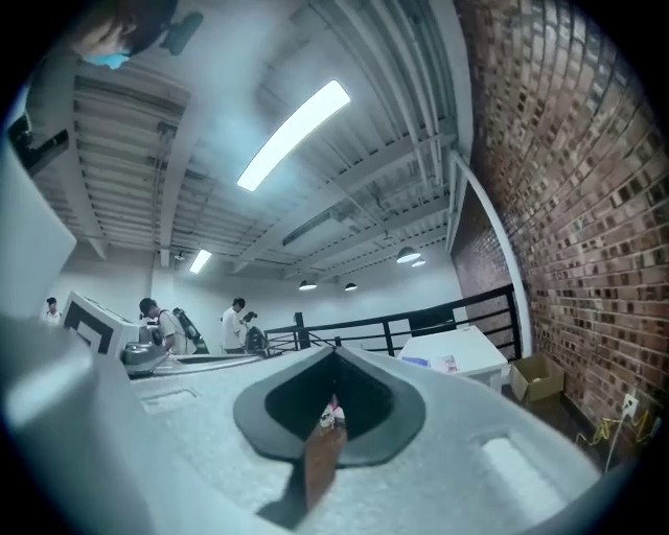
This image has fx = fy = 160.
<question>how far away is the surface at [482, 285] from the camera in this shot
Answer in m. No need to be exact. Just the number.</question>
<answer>2.5</answer>
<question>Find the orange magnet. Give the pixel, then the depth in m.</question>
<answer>Not in the image.</answer>
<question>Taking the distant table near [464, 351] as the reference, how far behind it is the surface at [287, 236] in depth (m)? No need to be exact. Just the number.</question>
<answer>2.6</answer>
